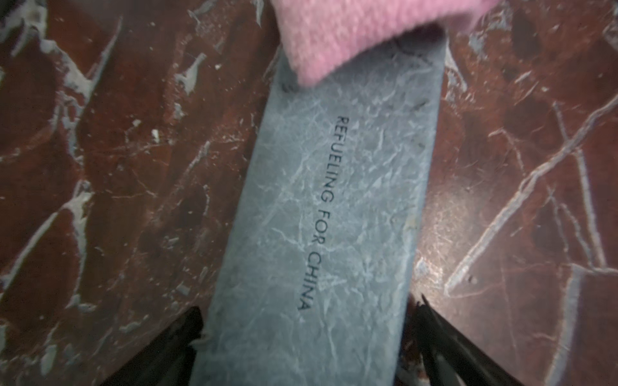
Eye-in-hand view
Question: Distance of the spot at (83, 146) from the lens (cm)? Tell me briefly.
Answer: Relative to the camera, the spot at (83, 146) sits at a depth of 12.8 cm.

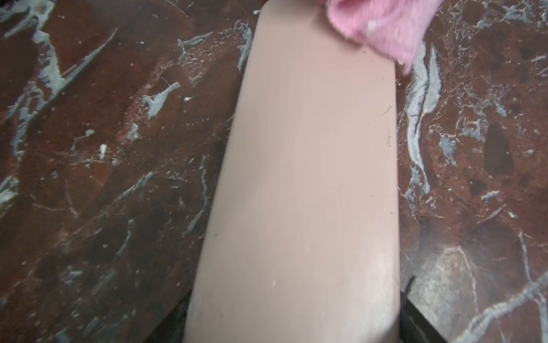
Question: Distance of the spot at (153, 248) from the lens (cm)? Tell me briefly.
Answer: Relative to the camera, the spot at (153, 248) sits at a depth of 12.0 cm.

